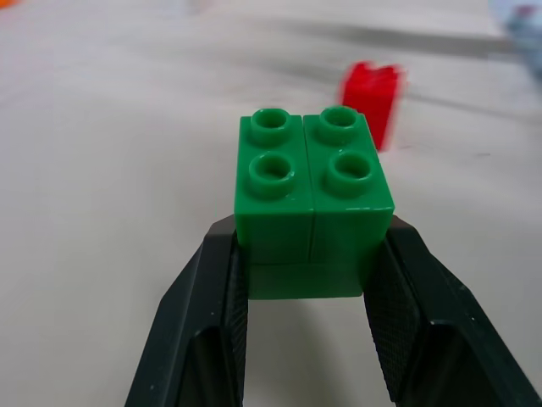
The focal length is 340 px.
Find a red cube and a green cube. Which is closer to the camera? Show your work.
Red cube: pixel (372, 99), depth ≈ 18.4 cm
Green cube: pixel (318, 198), depth ≈ 7.2 cm
Comparison: 7.2 < 18.4
Closer: green cube
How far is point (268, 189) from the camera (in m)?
0.07
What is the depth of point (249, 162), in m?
0.08
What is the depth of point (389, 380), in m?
0.07
